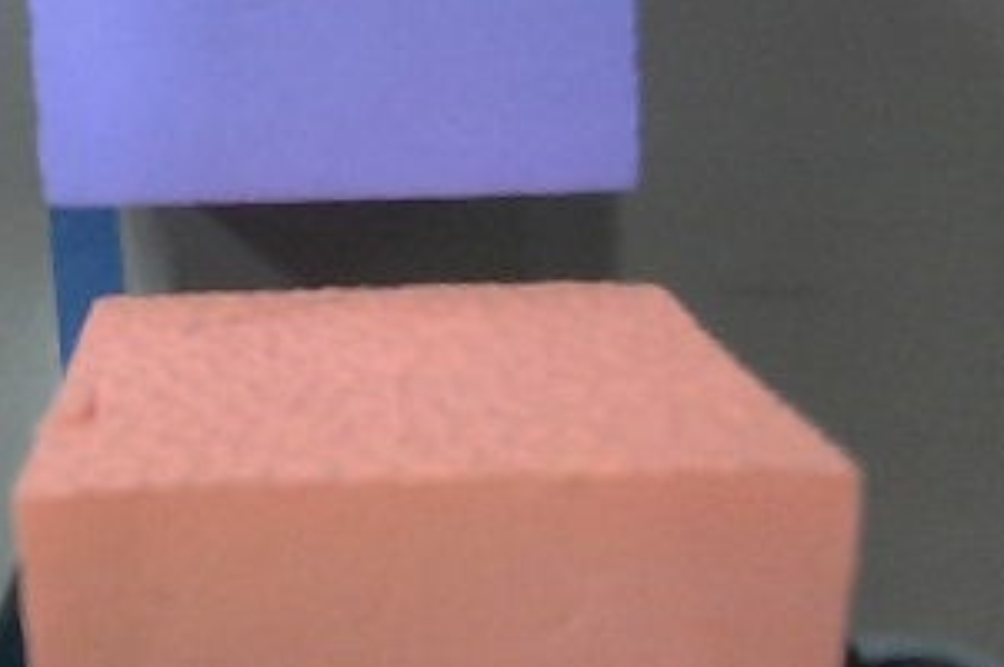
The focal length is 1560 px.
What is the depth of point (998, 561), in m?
0.220
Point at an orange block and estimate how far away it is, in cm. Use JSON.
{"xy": [435, 598], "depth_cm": 10.5}
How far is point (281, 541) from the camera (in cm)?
10.4
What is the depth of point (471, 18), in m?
0.153
